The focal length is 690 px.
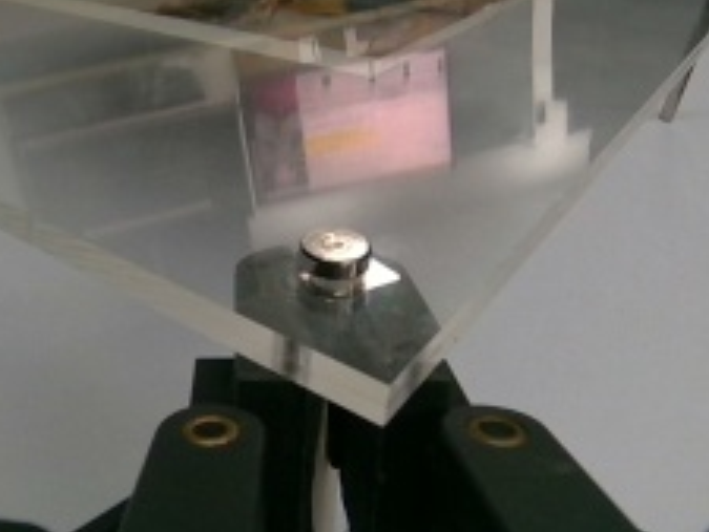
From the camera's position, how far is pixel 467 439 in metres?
0.07

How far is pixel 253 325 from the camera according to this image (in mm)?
75

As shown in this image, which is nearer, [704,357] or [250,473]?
[250,473]

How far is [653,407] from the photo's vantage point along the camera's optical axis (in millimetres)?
196

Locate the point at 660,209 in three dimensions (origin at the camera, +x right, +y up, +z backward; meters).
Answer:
(0.113, 0.021, -0.279)

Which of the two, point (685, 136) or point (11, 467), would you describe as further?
point (685, 136)

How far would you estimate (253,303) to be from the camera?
0.254ft

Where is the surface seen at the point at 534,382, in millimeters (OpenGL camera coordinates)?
(46, -31, -190)

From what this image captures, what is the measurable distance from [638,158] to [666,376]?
0.13 meters

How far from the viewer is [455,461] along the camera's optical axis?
71mm

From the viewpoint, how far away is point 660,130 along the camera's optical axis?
1.090 feet

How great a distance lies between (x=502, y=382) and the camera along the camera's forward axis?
18.7 centimetres

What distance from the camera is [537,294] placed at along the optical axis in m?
0.22

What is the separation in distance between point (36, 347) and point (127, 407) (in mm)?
27

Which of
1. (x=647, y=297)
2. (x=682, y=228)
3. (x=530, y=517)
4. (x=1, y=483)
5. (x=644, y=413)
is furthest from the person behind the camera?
(x=682, y=228)

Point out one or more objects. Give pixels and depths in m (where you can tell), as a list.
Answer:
- corner screw [332,256]: 0.081 m
- plate [48,143]

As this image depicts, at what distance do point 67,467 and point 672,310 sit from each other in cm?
18.9

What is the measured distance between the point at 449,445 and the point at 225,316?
28 millimetres
